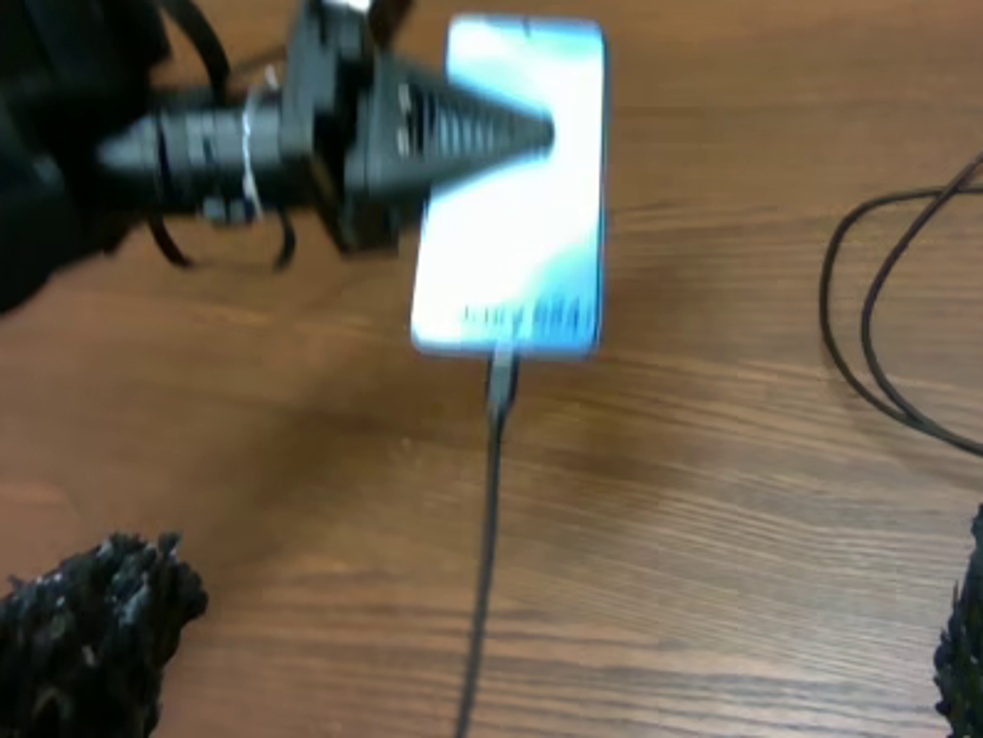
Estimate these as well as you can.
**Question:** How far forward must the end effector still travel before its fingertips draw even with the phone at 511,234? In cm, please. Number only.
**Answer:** 23.8

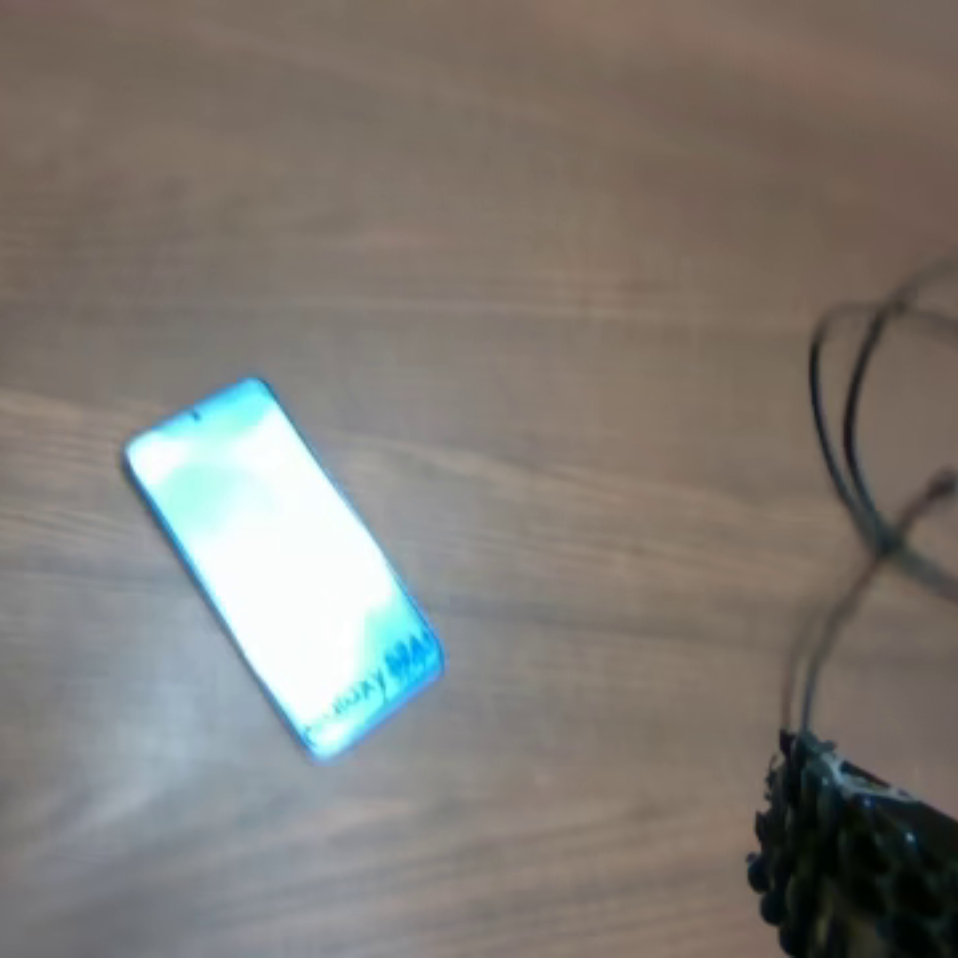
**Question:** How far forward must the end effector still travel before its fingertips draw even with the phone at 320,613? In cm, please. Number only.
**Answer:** 24.4

